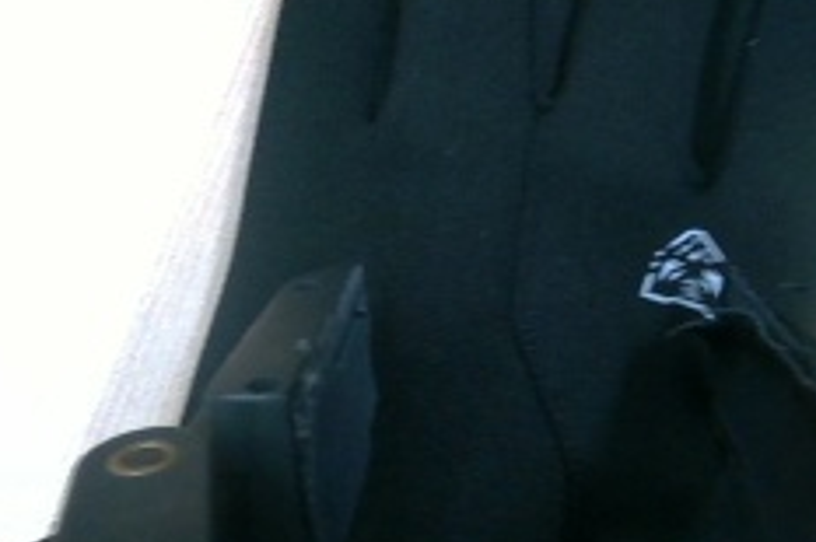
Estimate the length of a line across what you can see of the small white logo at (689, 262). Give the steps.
Real size ~ 1.2 cm
Edge pixels: (679, 301), (699, 231)
Size in the image = sqrt((699 - 679)**2 + (301 - 231)**2) = 73 px
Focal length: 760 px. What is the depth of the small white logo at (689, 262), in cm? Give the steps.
Distance from the camera = focal length * real size / size in the image = 760 * 1.2 / 73 = 12.5 cm
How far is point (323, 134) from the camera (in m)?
0.11
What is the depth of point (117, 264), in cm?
12.9
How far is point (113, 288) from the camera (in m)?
0.13
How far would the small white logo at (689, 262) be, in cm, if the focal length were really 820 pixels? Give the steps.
Distance from the camera = focal length * real size / size in the image = 820 * 1.2 / 73 = 13.5 cm
